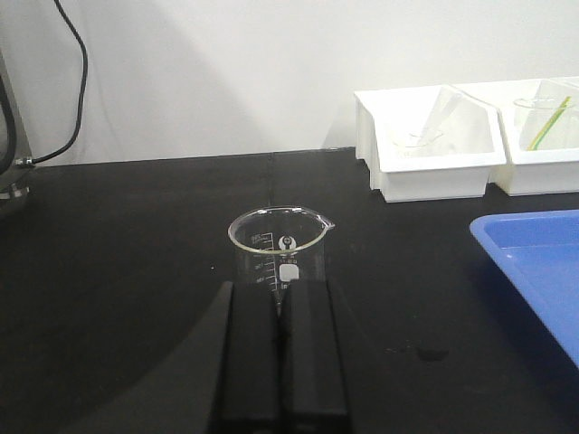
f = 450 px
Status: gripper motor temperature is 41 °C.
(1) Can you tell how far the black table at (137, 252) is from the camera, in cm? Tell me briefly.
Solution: It's 51.5 cm away.
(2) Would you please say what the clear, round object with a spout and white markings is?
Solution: A glass beaker.
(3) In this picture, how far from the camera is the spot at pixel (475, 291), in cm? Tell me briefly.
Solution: Around 40.8 cm.
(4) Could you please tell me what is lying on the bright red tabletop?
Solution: The tabletop is actually black, not red.
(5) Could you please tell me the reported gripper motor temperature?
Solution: 41 °C.
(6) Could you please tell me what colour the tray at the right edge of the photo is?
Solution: The tray at the right edge is blue.
